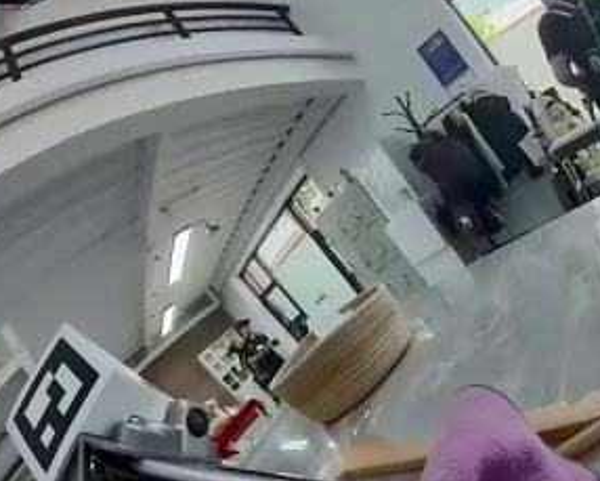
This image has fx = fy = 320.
Where along the depth axis is the spot at column 439, row 91, counting from the camera? Roughly is fine.
=> Around 9 ft.
depth check: the spot at column 559, row 288 vs the spot at column 286, row 232, which is farther
=> The spot at column 286, row 232, it's more distant.
Estimate the camera's range to the spot at column 420, row 196. Roughly is fine.
=> Estimated at 10 ft.
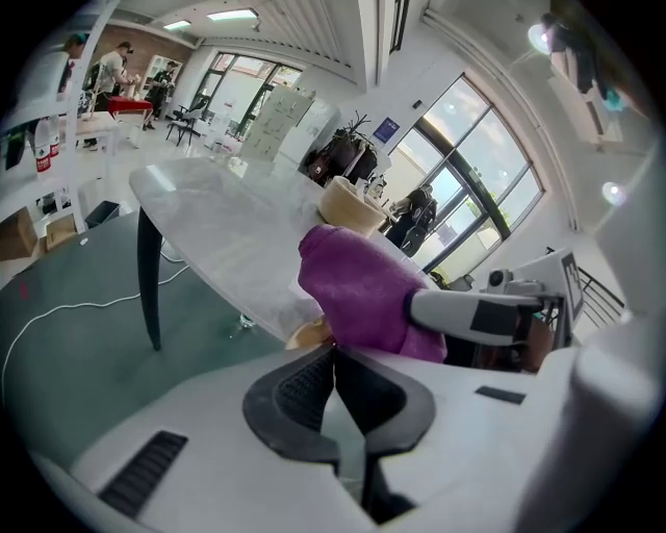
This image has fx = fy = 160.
Where along the depth axis is the spot at column 321, row 203, counting from the camera? Roughly is fine.
=> Around 1 ft.
depth check: the spot at column 240, row 302 vs the spot at column 296, row 222, which is farther
=> The spot at column 296, row 222, it's more distant.
Estimate the camera's range to the spot at column 231, row 136. Roughly is fine.
=> Estimated at 9 ft.
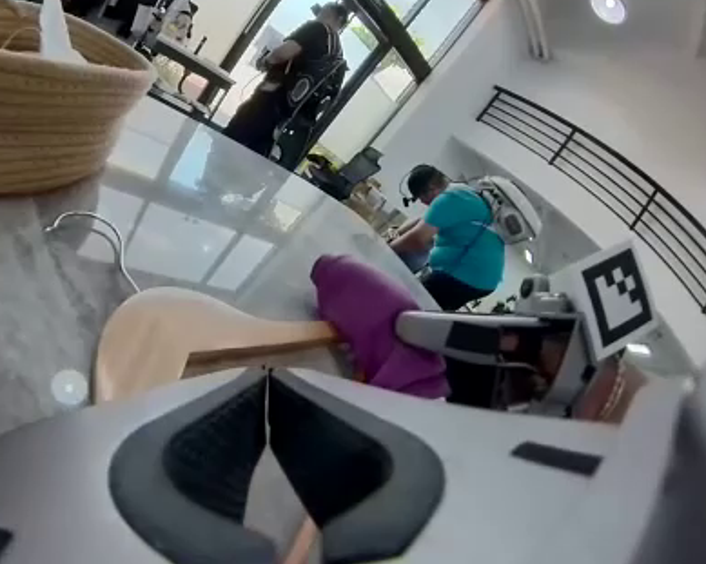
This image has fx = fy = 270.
Where along the depth axis is the spot at column 358, row 118, counting from the camera? Roughly is fine.
=> Around 12 ft.
depth check: the spot at column 285, row 4 vs the spot at column 485, row 122, which is farther
=> The spot at column 485, row 122, it's more distant.
Estimate the camera's range to the spot at column 258, row 44. Roughly is fine.
=> Estimated at 7 ft.
